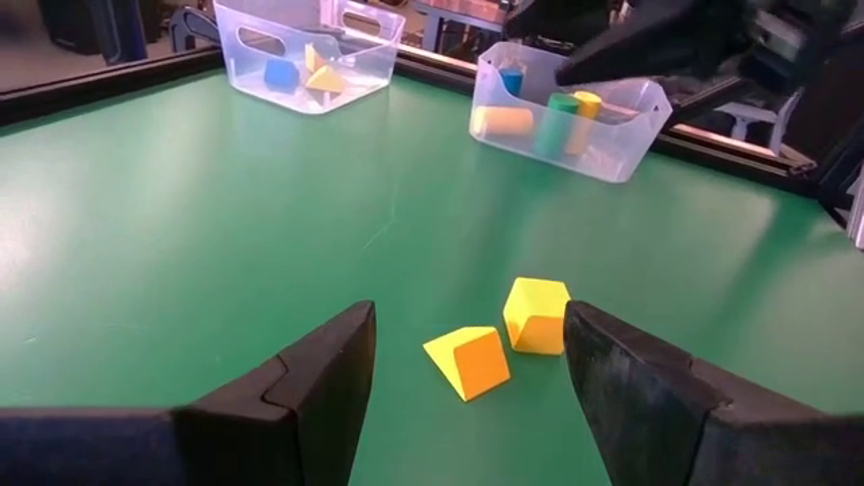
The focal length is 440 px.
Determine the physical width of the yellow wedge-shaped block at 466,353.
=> About 3.3 centimetres.
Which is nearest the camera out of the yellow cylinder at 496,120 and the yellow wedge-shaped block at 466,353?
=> The yellow wedge-shaped block.
